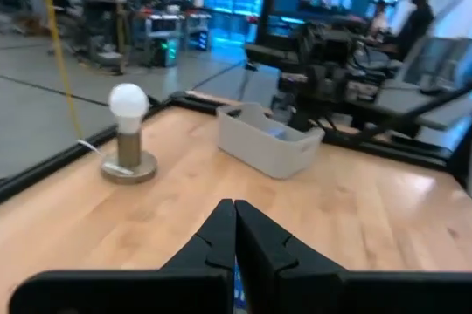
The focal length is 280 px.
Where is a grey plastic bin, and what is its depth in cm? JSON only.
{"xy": [280, 155], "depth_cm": 51.6}
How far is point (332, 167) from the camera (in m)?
0.624
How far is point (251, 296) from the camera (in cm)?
8.0
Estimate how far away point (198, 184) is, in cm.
49.6
